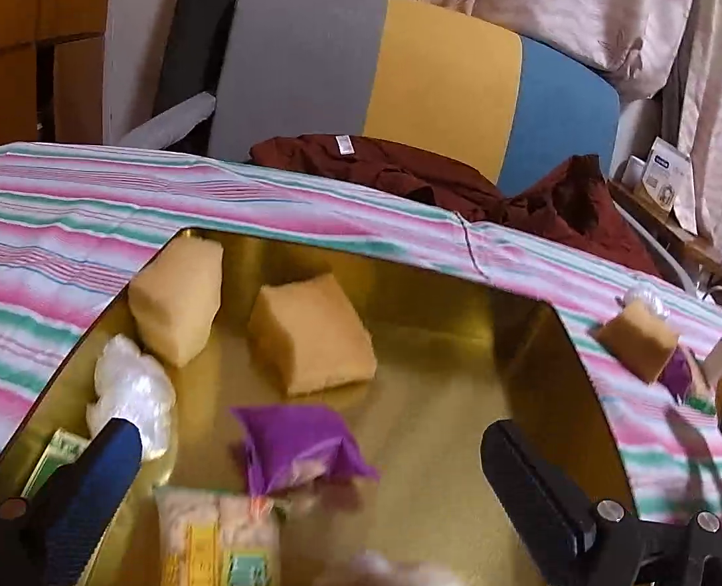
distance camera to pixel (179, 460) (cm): 17
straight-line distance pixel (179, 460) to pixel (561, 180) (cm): 97
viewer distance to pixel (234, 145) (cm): 93
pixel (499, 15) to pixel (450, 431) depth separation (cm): 69
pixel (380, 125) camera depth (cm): 93
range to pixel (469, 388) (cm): 27
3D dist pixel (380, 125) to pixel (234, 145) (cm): 36
